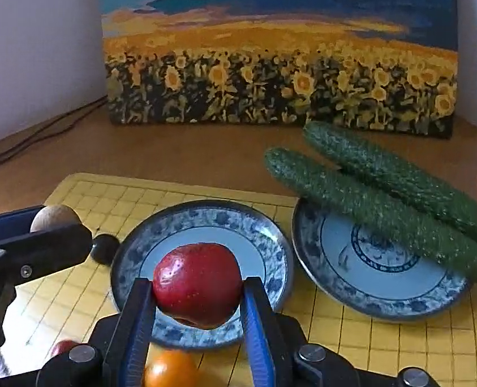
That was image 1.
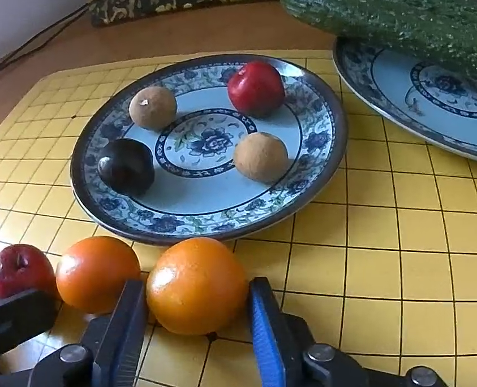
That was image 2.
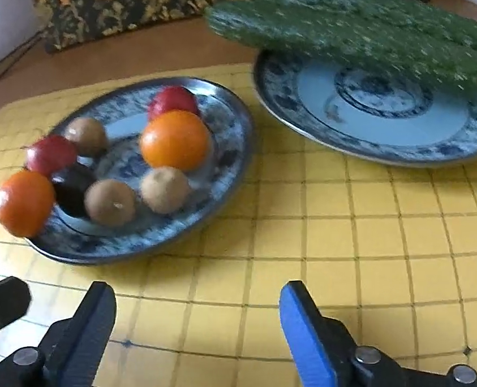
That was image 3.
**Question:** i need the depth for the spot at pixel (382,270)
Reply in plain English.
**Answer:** Seen from the camera, the spot at pixel (382,270) lies at a depth of 13.8 cm.

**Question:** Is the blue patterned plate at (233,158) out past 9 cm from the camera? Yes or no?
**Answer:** yes

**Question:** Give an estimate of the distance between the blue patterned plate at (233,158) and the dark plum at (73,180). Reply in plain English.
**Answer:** Taking depth into account, the blue patterned plate at (233,158) and the dark plum at (73,180) are 8.4 cm apart.

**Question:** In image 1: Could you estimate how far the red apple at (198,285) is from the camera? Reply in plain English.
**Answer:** Along the camera's viewing axis, the red apple at (198,285) is 10.5 cm out.

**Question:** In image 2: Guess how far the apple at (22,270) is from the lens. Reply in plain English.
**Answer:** From where the picture was taken, the apple at (22,270) is about 11.9 cm away.

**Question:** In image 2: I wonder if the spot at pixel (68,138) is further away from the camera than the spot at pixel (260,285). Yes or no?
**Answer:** yes

